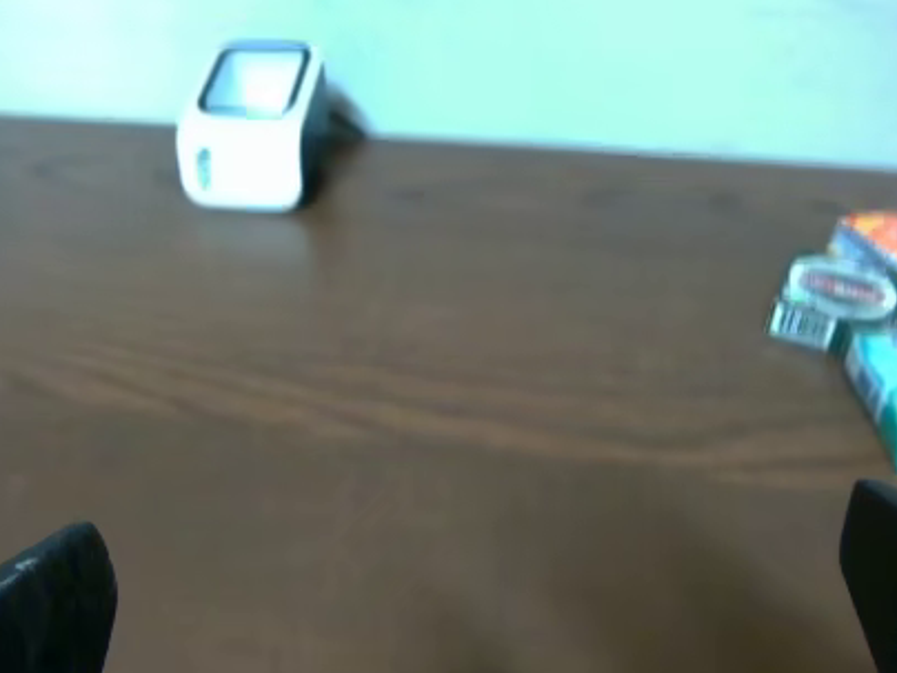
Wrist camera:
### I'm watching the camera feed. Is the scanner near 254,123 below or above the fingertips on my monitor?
above

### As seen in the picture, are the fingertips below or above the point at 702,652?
above

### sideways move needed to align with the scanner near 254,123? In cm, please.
13.6 centimeters left

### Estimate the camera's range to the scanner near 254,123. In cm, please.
48.0 centimeters

